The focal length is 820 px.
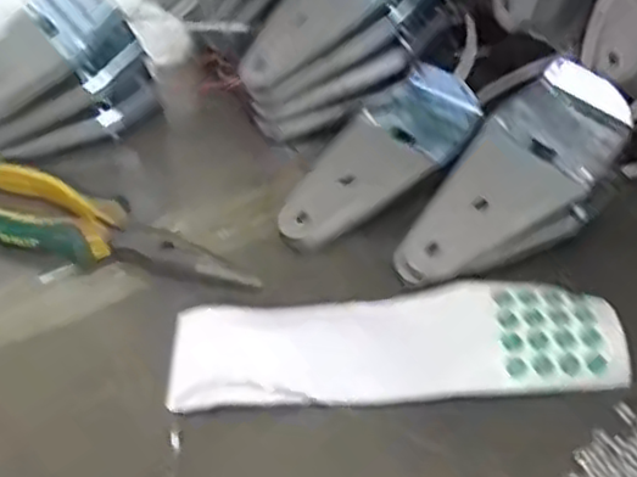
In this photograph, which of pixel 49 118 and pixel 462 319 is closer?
pixel 462 319

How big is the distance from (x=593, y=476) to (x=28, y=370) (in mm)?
278

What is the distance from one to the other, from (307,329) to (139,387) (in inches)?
3.52

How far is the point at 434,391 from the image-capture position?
389 mm

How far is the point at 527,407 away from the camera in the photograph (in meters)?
0.383

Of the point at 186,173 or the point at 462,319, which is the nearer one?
the point at 462,319

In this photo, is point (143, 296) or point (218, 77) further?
point (218, 77)

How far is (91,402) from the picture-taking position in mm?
415

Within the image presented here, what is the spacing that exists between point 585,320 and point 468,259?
6.7 cm

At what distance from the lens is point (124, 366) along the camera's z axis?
420mm

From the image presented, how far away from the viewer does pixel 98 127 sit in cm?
53.8

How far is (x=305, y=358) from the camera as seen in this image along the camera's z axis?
400mm

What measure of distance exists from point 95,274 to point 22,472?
0.112 m

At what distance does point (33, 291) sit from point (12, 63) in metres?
0.155

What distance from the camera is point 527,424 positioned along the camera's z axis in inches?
14.88

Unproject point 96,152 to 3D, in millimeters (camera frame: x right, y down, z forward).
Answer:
(-146, -57, 553)

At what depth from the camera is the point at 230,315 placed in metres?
0.426

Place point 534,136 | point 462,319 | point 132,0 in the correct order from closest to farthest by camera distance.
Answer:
point 462,319
point 534,136
point 132,0

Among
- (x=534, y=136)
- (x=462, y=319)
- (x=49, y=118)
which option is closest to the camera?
(x=462, y=319)

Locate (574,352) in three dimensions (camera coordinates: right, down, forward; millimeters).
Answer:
(125, 56, 394)

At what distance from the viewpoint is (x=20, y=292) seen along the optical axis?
0.452 meters

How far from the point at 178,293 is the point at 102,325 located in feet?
0.136

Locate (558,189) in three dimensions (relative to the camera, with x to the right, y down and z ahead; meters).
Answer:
(0.125, -0.026, 0.423)
